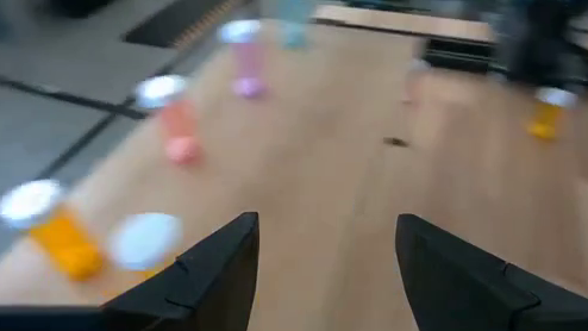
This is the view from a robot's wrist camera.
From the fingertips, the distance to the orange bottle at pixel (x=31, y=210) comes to 15.4 centimetres.
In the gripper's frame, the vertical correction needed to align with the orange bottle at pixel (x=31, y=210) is 2.6 centimetres down.
